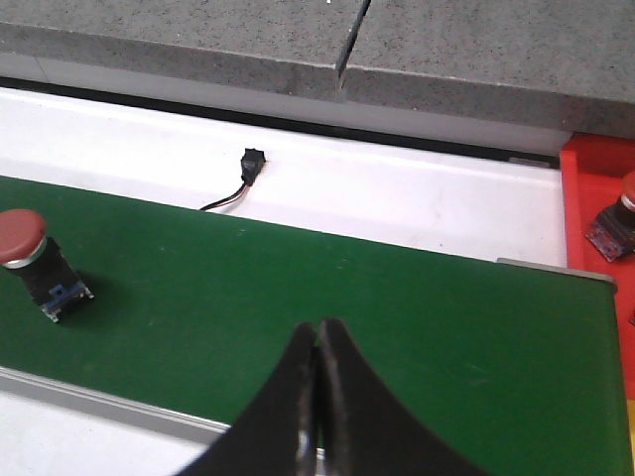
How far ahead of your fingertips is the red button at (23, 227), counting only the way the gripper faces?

Roughly 160 mm.

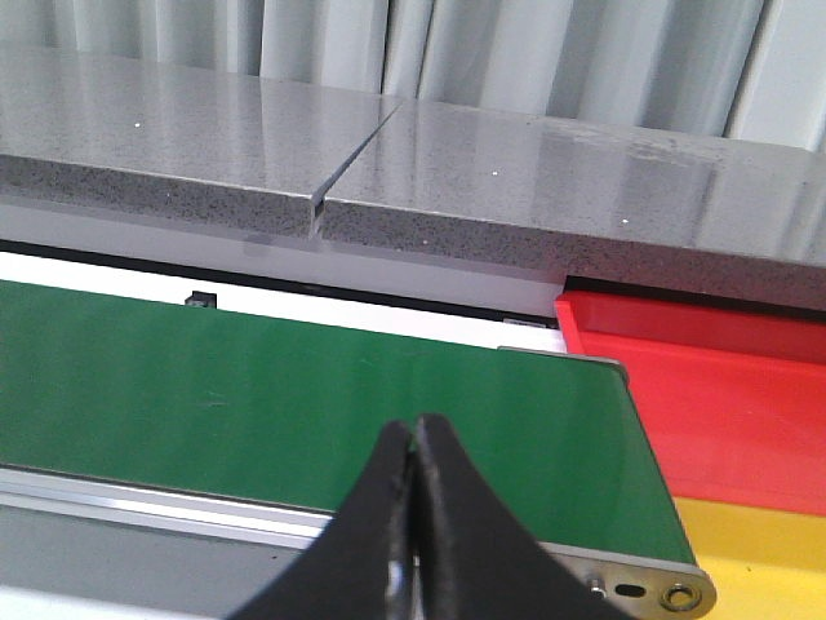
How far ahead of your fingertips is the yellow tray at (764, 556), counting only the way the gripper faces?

Roughly 177 mm.

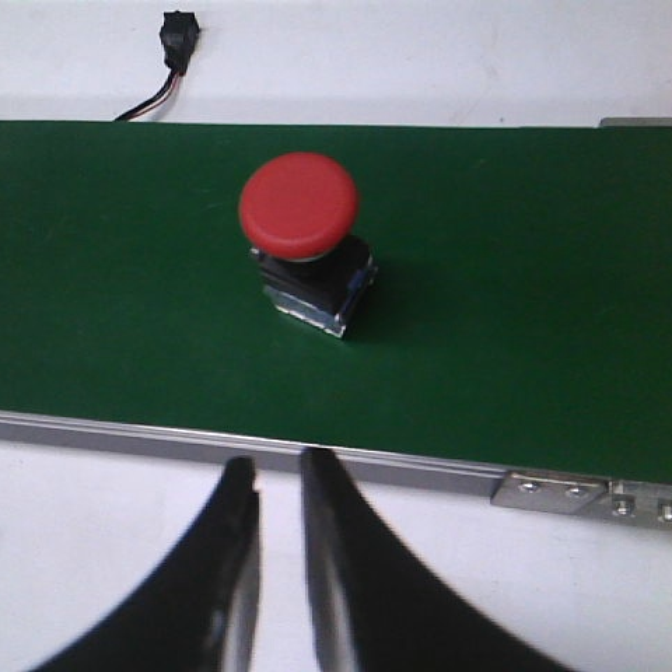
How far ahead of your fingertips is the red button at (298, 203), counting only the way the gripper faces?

Roughly 109 mm.

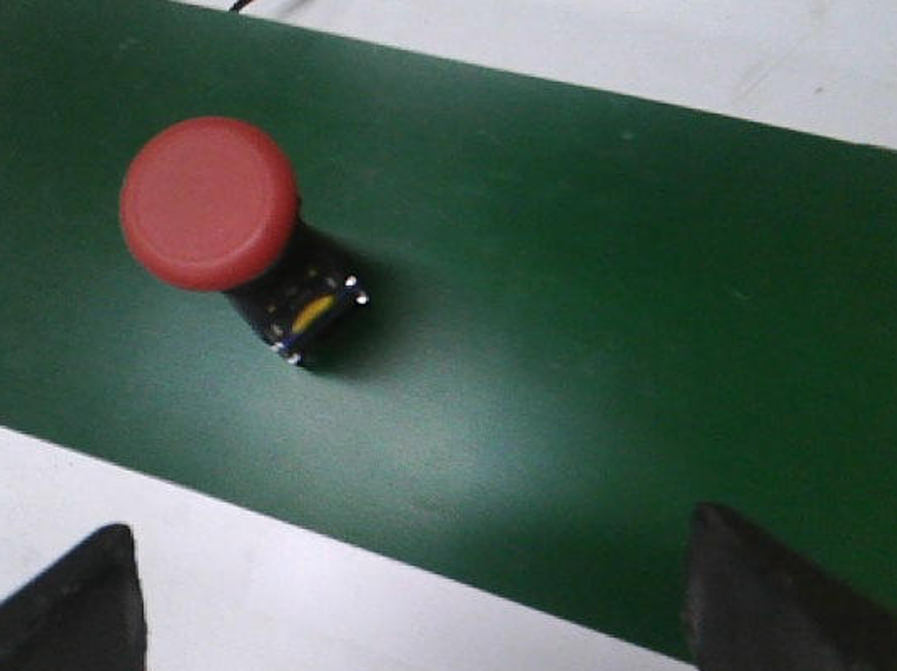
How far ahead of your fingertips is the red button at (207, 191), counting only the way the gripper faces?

Roughly 64 mm.

